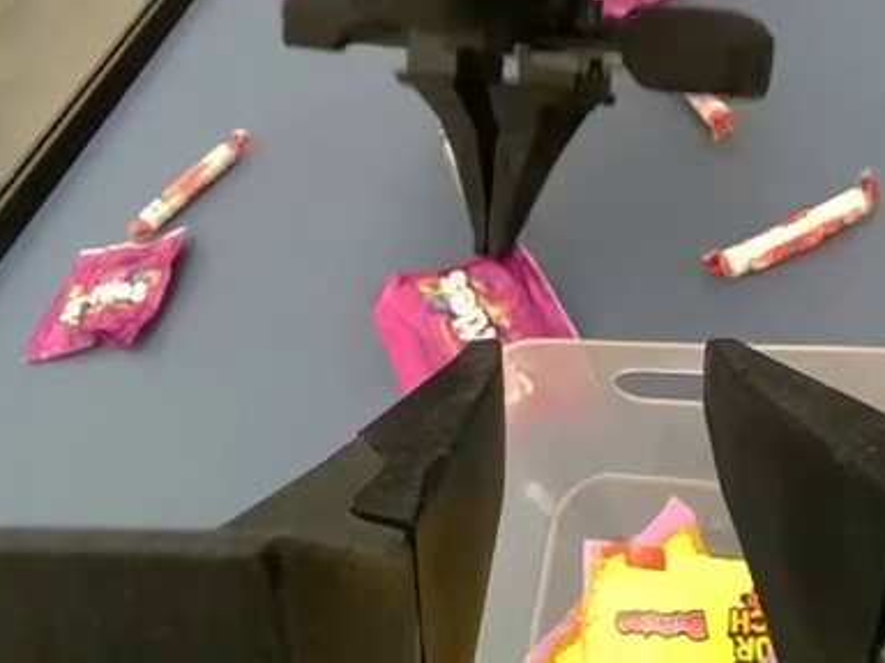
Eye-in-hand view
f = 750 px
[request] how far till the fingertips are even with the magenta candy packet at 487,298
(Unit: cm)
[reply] Roughly 18.6 cm.
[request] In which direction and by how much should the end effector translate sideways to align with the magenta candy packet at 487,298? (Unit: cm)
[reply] 3.1 cm to the left or so.
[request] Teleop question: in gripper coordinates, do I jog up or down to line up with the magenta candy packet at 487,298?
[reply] Shift down.
